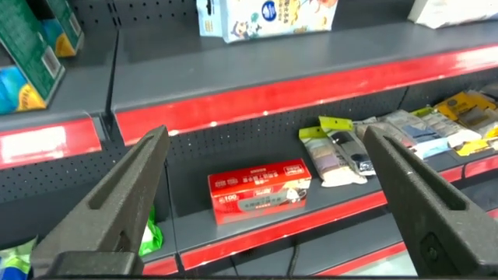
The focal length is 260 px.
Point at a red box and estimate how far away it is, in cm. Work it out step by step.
Position in the image: (261, 190)
Edges: (211, 200), (310, 180)
Apparent span = sqrt((310 - 211)^2 + (200 - 180)^2) = 101 px
True span: about 23.6 cm
Depth = focal length * true span / apparent span = 260 * 23.6 / 101 = 60.8 cm
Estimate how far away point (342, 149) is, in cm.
74.8
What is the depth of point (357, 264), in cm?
99.3
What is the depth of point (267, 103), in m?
0.35
